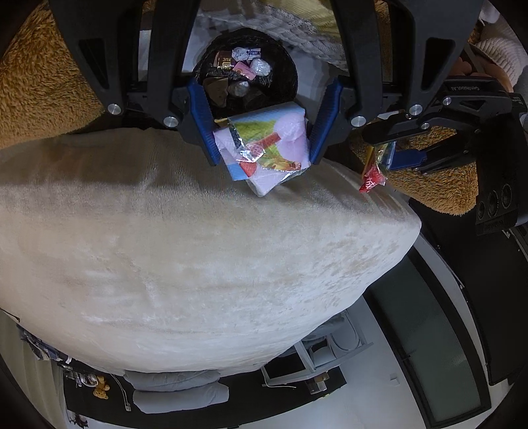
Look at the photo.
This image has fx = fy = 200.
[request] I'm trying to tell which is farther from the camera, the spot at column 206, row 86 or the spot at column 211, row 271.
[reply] the spot at column 206, row 86
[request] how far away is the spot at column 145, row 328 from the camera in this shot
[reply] around 30.3 centimetres
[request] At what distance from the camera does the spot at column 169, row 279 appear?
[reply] around 23.6 centimetres
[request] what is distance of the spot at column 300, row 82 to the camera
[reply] around 55.8 centimetres
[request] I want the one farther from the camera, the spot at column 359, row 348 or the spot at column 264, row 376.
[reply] the spot at column 264, row 376
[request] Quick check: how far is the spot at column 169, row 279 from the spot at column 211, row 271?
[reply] around 6.0 centimetres
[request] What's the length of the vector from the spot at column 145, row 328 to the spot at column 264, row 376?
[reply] around 184.4 centimetres
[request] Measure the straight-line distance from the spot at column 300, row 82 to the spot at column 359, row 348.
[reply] around 157.9 centimetres
